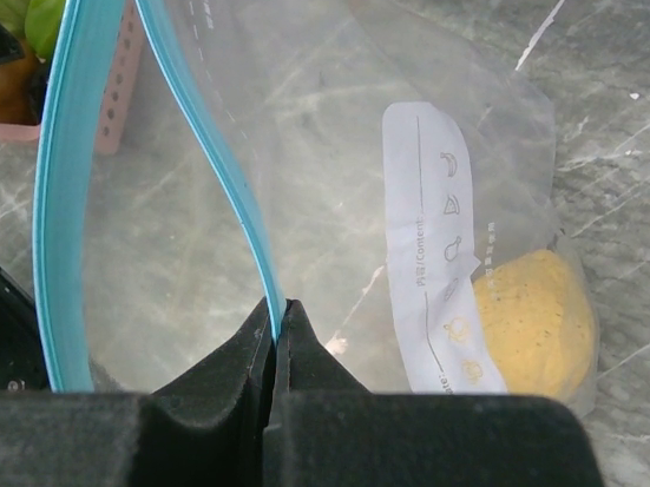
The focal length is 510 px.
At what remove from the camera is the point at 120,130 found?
41.4cm

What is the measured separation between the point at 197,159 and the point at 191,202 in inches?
1.34

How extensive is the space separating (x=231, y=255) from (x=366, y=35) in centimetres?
18.8

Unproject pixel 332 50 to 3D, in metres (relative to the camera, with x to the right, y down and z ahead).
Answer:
(0.005, -0.143, 0.378)

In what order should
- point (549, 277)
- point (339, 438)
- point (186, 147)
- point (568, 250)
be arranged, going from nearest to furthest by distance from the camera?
point (339, 438), point (549, 277), point (568, 250), point (186, 147)

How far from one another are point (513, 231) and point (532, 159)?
0.048m

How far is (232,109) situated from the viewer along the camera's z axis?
402 mm

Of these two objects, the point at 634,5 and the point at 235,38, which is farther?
the point at 235,38

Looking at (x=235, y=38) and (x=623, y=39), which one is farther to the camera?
(x=235, y=38)

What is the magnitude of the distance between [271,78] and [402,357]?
22.7cm

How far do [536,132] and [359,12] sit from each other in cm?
15.5

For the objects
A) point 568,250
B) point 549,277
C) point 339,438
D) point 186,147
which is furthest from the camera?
point 186,147

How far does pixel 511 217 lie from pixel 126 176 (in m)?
0.296

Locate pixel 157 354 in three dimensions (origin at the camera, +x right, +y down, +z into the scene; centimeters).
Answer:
(-12.7, 8.4, 38.1)

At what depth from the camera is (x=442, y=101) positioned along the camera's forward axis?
353mm

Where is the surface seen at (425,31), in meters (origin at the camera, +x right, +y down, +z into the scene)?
(0.069, -0.148, 0.359)

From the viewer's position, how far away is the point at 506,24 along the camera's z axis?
1.129 ft

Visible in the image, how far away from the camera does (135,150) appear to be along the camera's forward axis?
41.5cm

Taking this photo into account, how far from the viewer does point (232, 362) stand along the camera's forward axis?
93 millimetres

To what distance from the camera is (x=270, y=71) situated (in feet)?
1.281

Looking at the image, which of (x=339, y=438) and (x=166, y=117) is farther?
(x=166, y=117)

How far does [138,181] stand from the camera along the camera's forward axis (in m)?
0.410

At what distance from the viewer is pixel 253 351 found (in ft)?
0.324
